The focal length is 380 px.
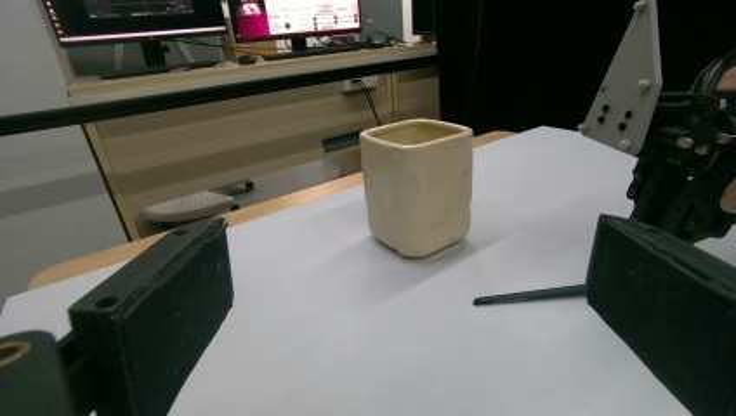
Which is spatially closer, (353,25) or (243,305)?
(243,305)

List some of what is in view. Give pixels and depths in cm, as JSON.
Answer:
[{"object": "brush handle", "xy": [530, 295], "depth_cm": 28.1}, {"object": "cup", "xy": [419, 186], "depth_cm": 30.6}]

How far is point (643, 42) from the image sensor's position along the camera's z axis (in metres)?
0.223

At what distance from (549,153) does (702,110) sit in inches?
14.69

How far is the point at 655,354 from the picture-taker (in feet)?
0.242

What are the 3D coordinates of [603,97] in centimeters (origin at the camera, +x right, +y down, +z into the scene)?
(15.7, -7.3, 25.1)

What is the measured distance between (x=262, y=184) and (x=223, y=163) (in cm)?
85.8

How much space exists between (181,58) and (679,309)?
85.97 inches

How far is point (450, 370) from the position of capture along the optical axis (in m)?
0.230

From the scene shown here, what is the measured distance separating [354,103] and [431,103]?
442 millimetres

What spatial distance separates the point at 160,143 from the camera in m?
1.288

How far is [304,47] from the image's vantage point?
1830 mm

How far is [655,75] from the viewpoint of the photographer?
8.40 inches

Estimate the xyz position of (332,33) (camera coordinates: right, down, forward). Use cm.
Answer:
(-17.4, -83.2, 179.9)

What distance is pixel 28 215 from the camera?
1.123 metres

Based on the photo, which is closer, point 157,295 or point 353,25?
point 157,295

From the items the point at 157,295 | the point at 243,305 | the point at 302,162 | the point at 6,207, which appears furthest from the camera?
the point at 302,162

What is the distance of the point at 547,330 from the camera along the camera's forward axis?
9.93 inches
